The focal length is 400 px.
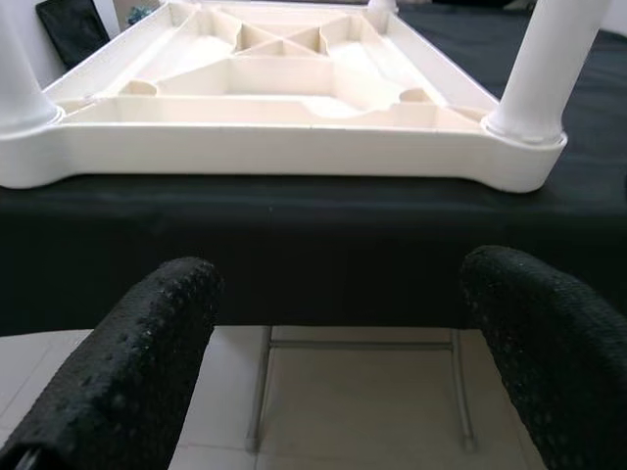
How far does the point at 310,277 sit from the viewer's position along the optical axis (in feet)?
0.848

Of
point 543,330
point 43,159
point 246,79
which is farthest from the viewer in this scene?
point 246,79

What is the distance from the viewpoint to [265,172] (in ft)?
0.845

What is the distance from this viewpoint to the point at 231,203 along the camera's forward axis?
23.9 centimetres

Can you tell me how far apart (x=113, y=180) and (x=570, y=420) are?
0.253 metres

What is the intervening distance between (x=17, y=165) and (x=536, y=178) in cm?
31.3

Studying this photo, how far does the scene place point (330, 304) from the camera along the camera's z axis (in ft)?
0.892

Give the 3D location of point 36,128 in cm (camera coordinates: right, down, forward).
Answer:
(-15.6, -5.8, 22.1)

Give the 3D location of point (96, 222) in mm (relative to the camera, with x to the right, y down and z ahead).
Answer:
(-126, -6, 228)

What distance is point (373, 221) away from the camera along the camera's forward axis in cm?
24.5

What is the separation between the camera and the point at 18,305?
0.808ft

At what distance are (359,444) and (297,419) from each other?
0.442 ft

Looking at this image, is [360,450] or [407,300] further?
[360,450]

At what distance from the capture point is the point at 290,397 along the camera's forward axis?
34.32 inches

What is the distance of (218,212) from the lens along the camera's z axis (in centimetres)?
23.6

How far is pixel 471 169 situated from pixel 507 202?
31mm

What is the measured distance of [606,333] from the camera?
0.201 ft

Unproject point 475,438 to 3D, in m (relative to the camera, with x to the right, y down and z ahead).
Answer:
(0.328, 0.428, 0.829)

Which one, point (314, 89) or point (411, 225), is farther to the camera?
point (314, 89)

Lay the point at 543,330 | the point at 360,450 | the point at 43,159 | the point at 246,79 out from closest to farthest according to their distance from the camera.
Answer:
the point at 543,330, the point at 43,159, the point at 246,79, the point at 360,450

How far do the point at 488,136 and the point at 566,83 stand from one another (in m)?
0.049

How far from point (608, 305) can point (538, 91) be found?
212mm
